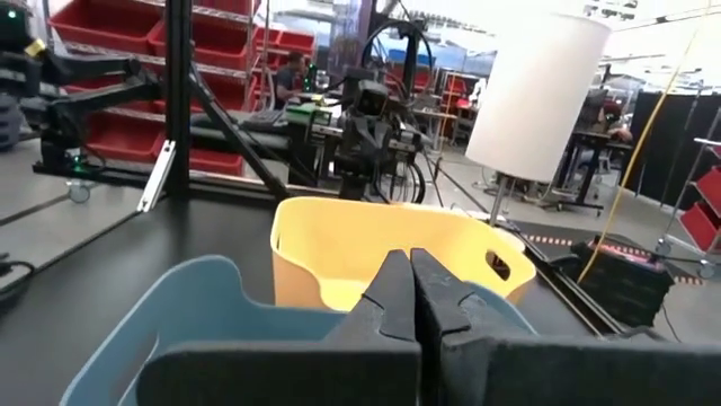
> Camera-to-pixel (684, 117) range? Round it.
375 cm
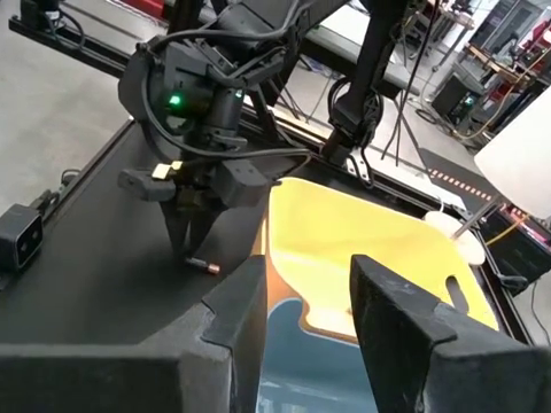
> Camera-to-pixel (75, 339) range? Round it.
34 cm
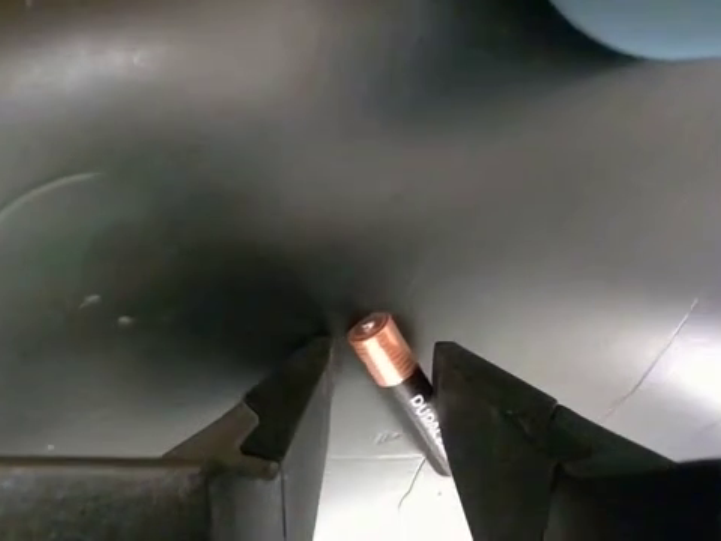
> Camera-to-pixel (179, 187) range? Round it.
9 cm
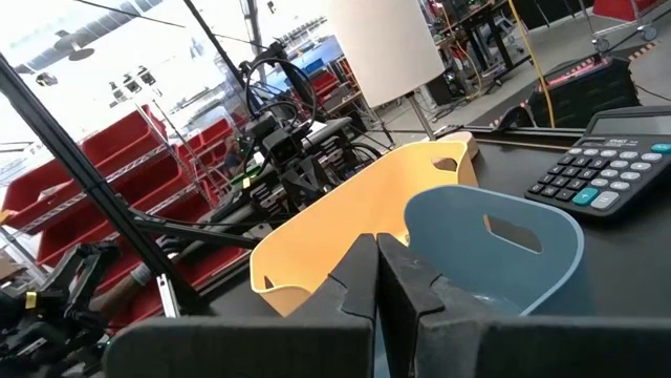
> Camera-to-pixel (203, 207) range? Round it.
268 cm
